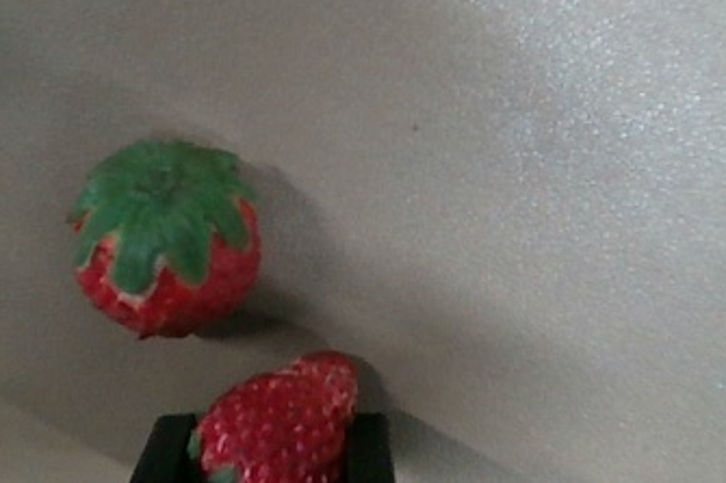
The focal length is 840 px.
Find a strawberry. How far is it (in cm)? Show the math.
Location: (274, 458)
Edges: (189, 447), (344, 466)
Span in the image = √((344 - 189)² + (466 - 447)²) = 156 px
Actual span ≈ 2.6 cm
Distance from the camera = focal length · actual span / span in the image = 840 · 2.6 / 156 = 14.0 cm
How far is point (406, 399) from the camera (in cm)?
15.9
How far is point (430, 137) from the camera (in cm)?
14.9
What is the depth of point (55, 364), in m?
0.161
